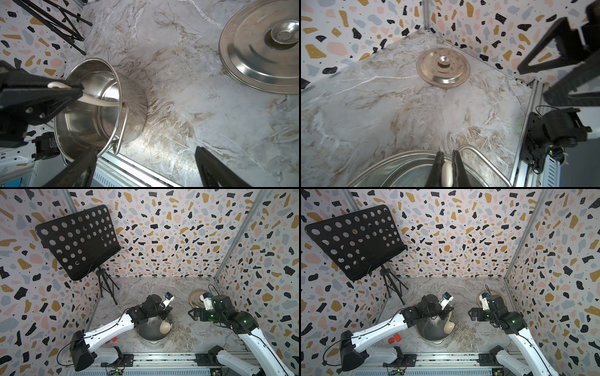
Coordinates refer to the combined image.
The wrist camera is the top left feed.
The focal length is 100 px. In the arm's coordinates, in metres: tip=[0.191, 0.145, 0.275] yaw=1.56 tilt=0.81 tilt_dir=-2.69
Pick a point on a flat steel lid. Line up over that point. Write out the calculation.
Flat steel lid: pixel (258, 65)
Where the gripper would land: (183, 129)
Error right in the image ≈ 0.199 m
Error up in the image ≈ 0.158 m
Image right, in the arm's axes = (cos(yaw), sin(yaw)) = (cos(1.56), sin(1.56)) = (0.011, 1.000)
Image up, in the arm's axes = (-sin(yaw), cos(yaw)) = (-1.000, 0.011)
Move = error right × image right + error up × image up = 0.199 × (0.011, 1.000) + 0.158 × (-1.000, 0.011) = (-0.156, 0.201) m
Goal = tip + move = (0.191, 0.145) + (-0.156, 0.201) = (0.035, 0.346) m
Distance to move = √((-0.156)² + 0.201²) = 0.254 m
Already lined up (within 0.02 m)? 0.254 ≥ 0.02, so no
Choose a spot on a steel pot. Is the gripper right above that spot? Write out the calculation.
Steel pot: pixel (90, 127)
Where the gripper would land: (183, 129)
Error right in the image ≈ -0.334 m
Error up in the image ≈ -0.002 m
Image right, in the arm's axes = (cos(yaw), sin(yaw)) = (cos(1.56), sin(1.56)) = (0.011, 1.000)
Image up, in the arm's axes = (-sin(yaw), cos(yaw)) = (-1.000, 0.011)
Move = error right × image right + error up × image up = -0.334 × (0.011, 1.000) + (-0.002) × (-1.000, 0.011) = (-0.002, -0.334) m
Goal = tip + move = (0.191, 0.145) + (-0.002, -0.334) = (0.189, -0.189) m
Distance to move = √((-0.002)² + (-0.334)²) = 0.334 m
Lined up (within 0.02 m)? 0.334 ≥ 0.02, so no
